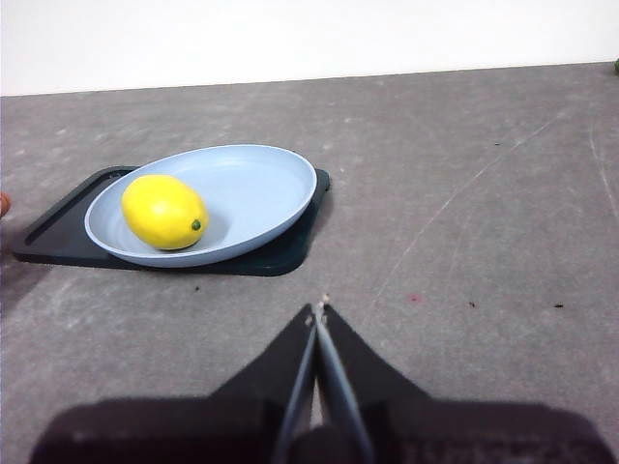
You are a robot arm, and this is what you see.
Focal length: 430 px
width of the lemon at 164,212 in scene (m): 0.069
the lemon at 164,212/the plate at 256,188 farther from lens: plate
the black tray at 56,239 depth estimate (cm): 39.9
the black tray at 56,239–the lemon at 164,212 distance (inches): 5.6
